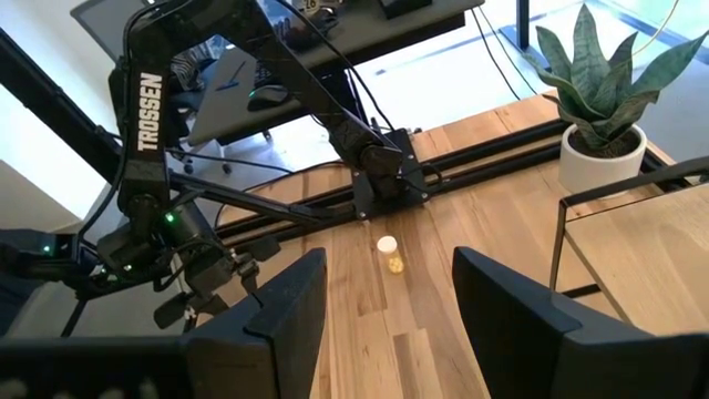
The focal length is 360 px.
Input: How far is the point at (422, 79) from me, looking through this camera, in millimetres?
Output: 2533mm.
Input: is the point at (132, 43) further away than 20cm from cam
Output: Yes.
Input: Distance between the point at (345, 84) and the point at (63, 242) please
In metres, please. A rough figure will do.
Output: 0.67m.
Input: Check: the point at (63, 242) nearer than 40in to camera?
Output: Yes.
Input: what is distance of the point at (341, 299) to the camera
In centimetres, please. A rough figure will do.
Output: 53cm.
